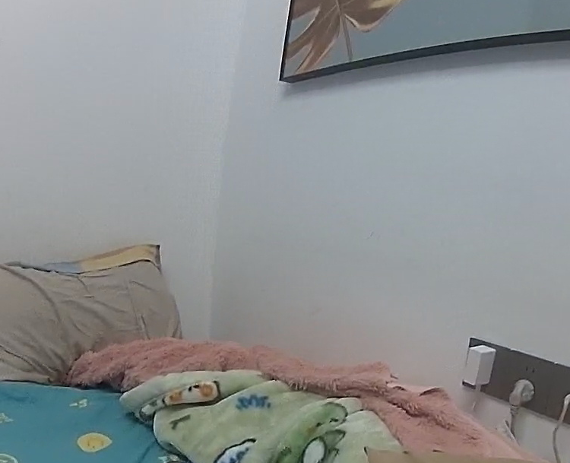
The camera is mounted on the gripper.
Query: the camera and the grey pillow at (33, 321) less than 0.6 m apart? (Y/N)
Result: N
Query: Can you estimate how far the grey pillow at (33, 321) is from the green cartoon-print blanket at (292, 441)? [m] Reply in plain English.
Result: Close to 0.75 m.
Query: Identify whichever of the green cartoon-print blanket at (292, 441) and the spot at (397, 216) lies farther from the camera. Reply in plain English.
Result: The spot at (397, 216) sits farther back.
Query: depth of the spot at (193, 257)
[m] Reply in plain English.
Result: Maybe 1.70 m.
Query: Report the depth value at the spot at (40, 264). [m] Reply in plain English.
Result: 1.36 m.
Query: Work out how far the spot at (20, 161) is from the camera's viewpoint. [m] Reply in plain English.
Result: Close to 1.40 m.
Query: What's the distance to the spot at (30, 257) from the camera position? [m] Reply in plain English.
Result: 1.43 m, roughly.
